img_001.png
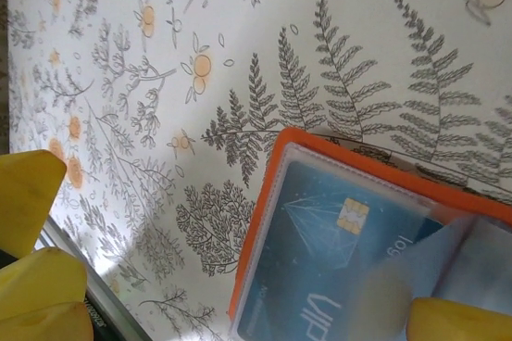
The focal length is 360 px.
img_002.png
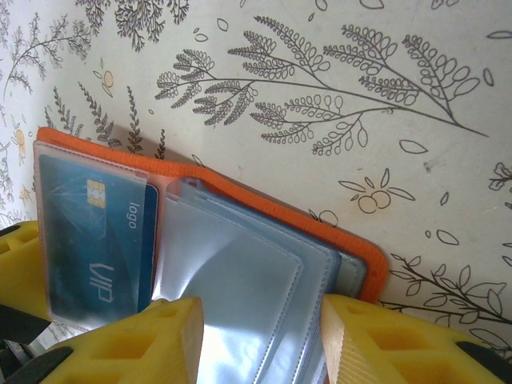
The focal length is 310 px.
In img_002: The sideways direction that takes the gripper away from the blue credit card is right.
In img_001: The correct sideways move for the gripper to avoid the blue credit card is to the left.
